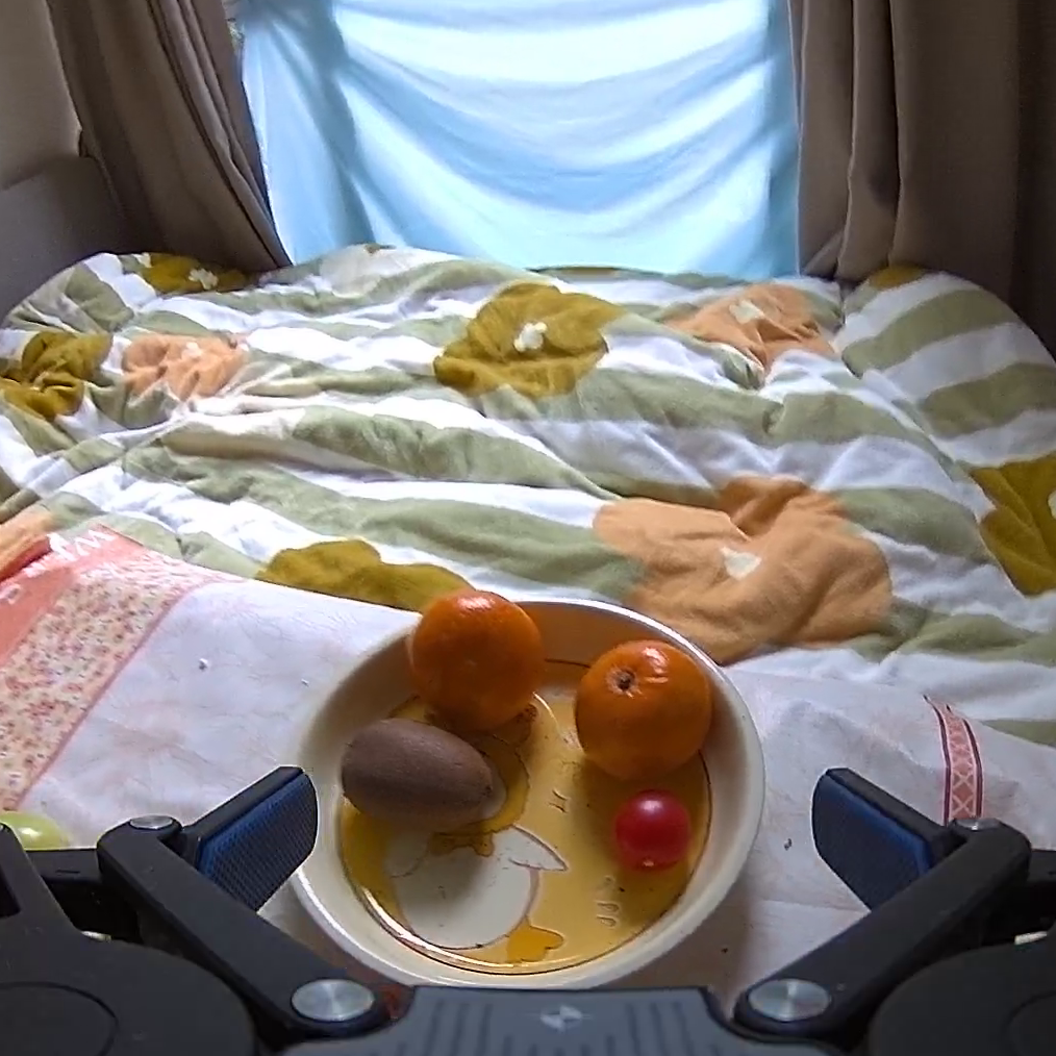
### Suppose a bug flipped the camera feed horizontally. Would the small red tomato at (653, 823) then show up to the right or left of the brown kiwi?
Left.

### Which side of the brown kiwi is the inner side, facing the small red tomato at (653, 823), in the image, right or left?
Right.

